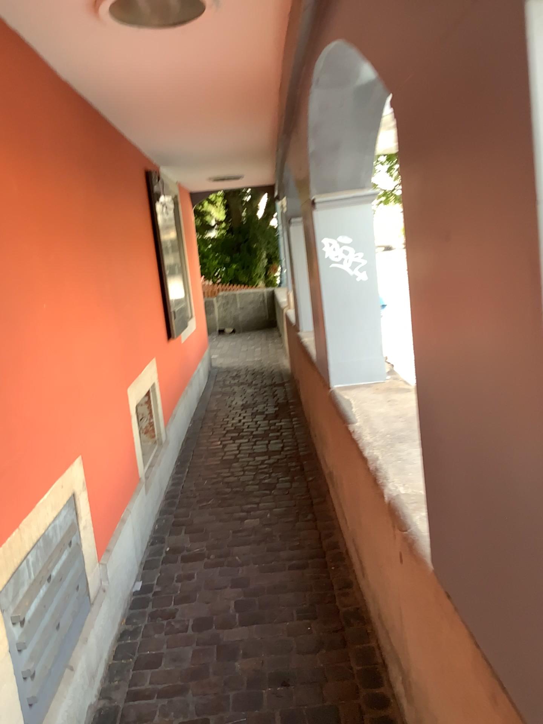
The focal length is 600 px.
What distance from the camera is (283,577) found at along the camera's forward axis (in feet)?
8.73

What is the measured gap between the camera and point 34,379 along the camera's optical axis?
6.01 ft

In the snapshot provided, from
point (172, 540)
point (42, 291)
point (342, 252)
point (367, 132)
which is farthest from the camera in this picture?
point (172, 540)

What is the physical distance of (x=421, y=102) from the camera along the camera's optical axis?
3.16 ft

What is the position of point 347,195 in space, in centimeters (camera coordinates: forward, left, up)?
(278, -35, 76)

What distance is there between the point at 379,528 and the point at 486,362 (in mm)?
1162

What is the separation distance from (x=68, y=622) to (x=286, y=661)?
0.76 m

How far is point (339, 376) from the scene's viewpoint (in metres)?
3.02

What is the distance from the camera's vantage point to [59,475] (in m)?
1.99

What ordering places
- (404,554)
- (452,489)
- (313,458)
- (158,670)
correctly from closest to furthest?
(452,489) → (404,554) → (158,670) → (313,458)

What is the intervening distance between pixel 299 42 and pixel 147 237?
2.27 metres

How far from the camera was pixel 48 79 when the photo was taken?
231 cm

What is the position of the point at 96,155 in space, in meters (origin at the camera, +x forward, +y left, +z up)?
(2.94, 0.86, 1.00)

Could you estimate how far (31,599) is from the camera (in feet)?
5.42

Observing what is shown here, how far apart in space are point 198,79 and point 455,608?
2390mm

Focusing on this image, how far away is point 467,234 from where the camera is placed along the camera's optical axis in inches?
32.8

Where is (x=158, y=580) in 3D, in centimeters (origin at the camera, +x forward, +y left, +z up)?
(272, 52, -99)

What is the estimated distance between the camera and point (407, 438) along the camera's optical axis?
2.10 m

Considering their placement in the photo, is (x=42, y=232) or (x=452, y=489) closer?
(x=452, y=489)

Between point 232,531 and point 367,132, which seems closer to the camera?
point 367,132

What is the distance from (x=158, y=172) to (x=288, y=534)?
3107mm

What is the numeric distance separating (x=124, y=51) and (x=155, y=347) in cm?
215

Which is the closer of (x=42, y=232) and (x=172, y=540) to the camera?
(x=42, y=232)
